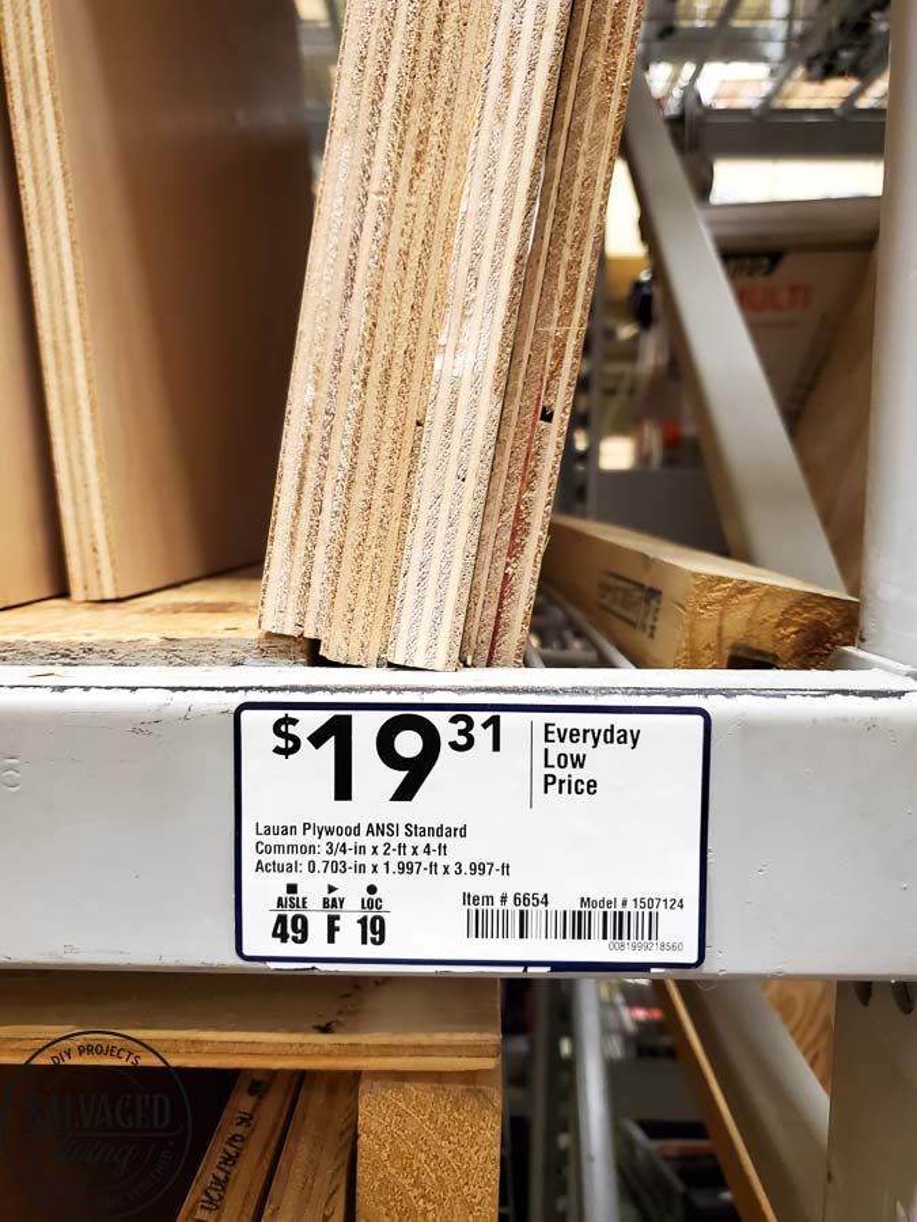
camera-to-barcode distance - 287 mm.
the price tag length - 111 mm.
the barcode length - 46 mm.
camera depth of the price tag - 286 mm.
